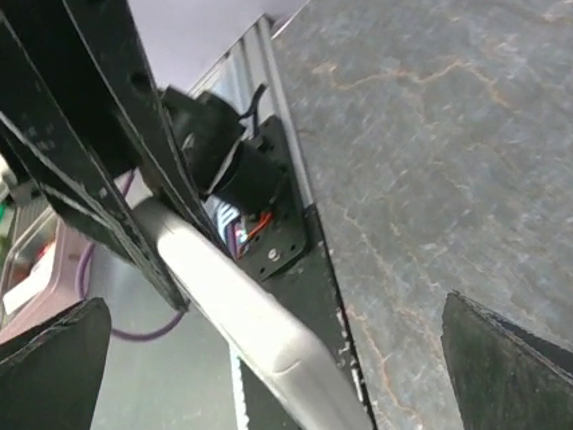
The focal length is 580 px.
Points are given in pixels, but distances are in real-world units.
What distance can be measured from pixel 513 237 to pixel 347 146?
203mm

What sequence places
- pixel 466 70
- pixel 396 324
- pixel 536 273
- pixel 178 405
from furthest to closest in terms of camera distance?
pixel 178 405
pixel 466 70
pixel 396 324
pixel 536 273

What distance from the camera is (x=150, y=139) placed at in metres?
0.213

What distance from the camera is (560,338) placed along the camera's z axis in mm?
332

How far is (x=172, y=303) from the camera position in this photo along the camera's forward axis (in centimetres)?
22.3

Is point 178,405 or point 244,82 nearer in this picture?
point 178,405

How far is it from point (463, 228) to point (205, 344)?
0.283 metres

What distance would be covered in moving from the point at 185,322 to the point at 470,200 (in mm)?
330

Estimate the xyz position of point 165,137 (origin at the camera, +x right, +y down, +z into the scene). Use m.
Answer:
(-0.045, -0.029, 0.215)

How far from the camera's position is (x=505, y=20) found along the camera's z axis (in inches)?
18.51

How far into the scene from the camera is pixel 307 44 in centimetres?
67.5

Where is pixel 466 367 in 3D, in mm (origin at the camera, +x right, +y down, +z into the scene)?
(40, 34, 127)

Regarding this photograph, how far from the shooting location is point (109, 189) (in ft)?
0.700

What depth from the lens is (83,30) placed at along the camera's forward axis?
0.646 feet

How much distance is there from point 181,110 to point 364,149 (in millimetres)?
165

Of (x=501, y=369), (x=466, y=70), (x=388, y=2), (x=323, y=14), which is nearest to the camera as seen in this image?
(x=501, y=369)

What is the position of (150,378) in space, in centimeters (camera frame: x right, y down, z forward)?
(-14.5, 17.5, 61.0)

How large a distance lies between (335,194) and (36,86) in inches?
14.09

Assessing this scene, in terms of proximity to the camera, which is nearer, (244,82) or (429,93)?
(429,93)

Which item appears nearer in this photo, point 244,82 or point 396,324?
point 396,324

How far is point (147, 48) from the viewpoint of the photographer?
799 mm

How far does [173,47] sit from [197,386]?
18.64 inches

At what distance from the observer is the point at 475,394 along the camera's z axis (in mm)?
122
